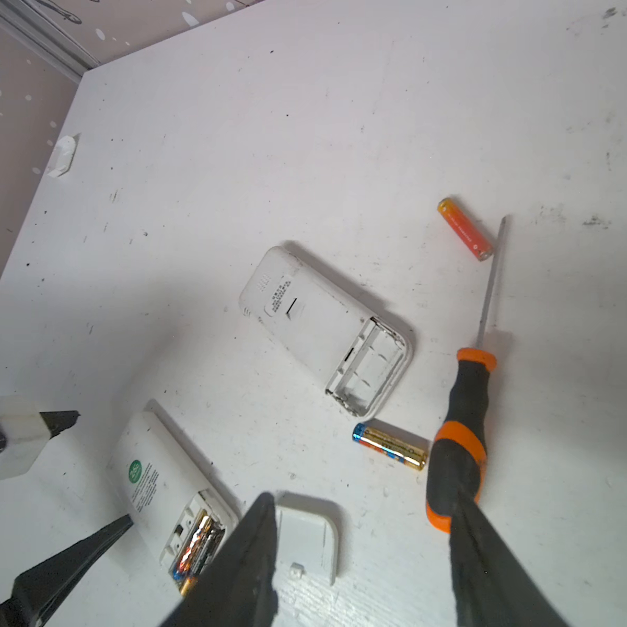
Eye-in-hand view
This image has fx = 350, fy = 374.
Q: Measuring the orange battery at (467,231)'s sideways offset from the gripper along the camera's left-to-right axis, is it positive or negative?
A: positive
Q: If a horizontal line sweeps down the photo from its top edge, which would it touch first, the orange battery at (467,231) or the blue-and-gold battery at (367,434)?
A: the orange battery
Q: Should I tell a person facing the camera to turn to their left from the orange battery at (467,231) to find the blue-and-gold battery at (367,434)?
A: no
Q: Treated as a south-up map, would the blue-and-gold battery at (367,434) lie to the north of the orange battery at (467,231)?
A: yes
